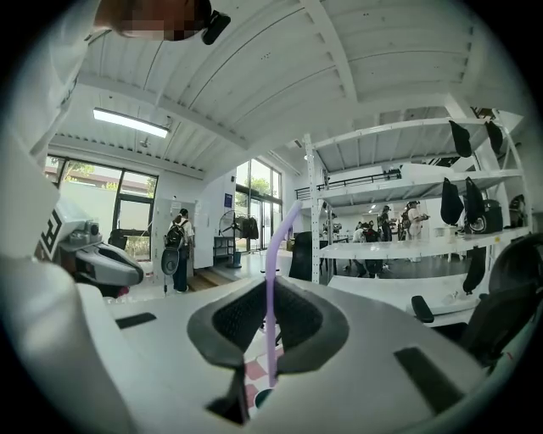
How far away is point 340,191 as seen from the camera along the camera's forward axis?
78.3 centimetres

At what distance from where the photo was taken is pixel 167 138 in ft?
5.775

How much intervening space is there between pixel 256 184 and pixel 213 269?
3.733m

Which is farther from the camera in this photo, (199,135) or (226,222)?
(226,222)

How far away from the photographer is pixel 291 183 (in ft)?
22.625

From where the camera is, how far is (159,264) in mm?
2027

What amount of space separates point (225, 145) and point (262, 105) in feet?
3.793

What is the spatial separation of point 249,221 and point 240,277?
2225 millimetres

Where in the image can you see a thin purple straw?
[272, 253]

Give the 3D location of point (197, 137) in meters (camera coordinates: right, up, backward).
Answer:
(-1.352, 1.422, -1.929)

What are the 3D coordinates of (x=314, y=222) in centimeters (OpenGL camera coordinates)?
(30.5, -5.0, -87.8)

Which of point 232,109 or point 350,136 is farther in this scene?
point 232,109

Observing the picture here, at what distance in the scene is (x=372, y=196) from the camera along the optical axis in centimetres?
85.3

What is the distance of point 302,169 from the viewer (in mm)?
6850

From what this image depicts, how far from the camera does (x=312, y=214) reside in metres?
0.896

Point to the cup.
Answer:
(263, 398)

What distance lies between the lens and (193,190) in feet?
10.151

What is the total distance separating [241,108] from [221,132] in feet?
1.732
